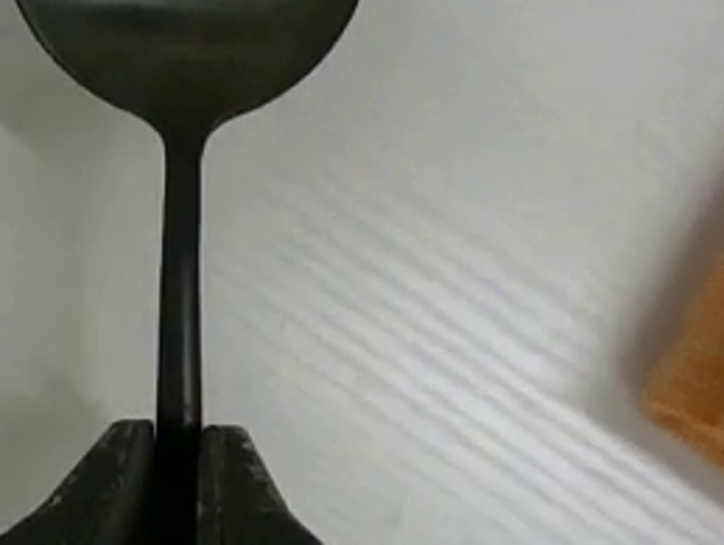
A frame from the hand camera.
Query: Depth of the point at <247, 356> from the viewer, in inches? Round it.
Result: 7 inches
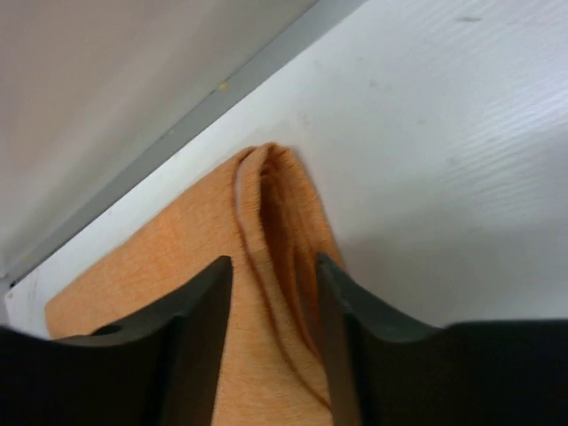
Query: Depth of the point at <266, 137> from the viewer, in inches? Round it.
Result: 8 inches
